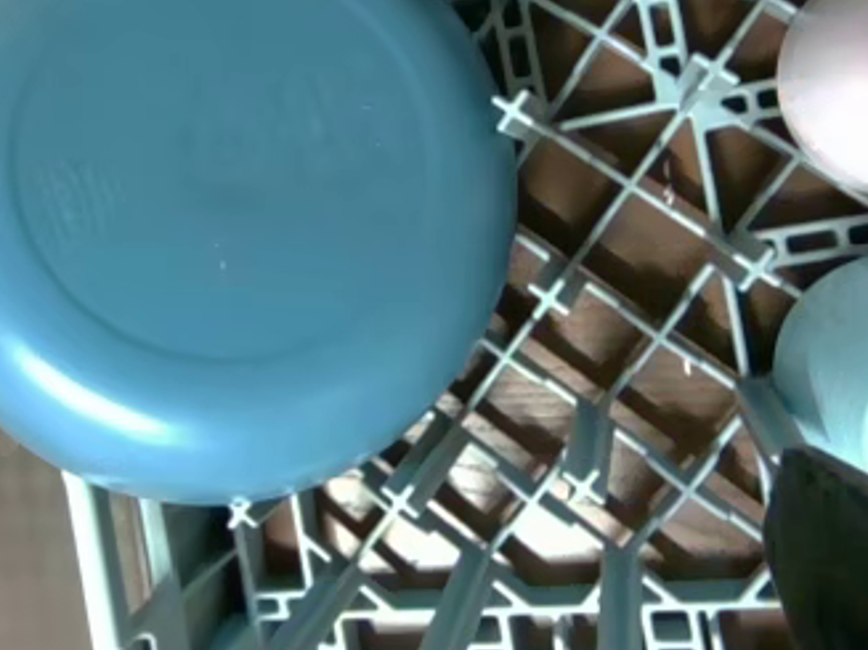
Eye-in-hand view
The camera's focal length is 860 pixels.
Question: Should a helper move the blue plate at (211, 157) left or right, as seen here, to put it in line with the gripper?
Answer: Right.

Question: Assess: does a 27cm forward motion of the gripper take the fingertips past the blue plate at (211, 157)?
Answer: Yep.

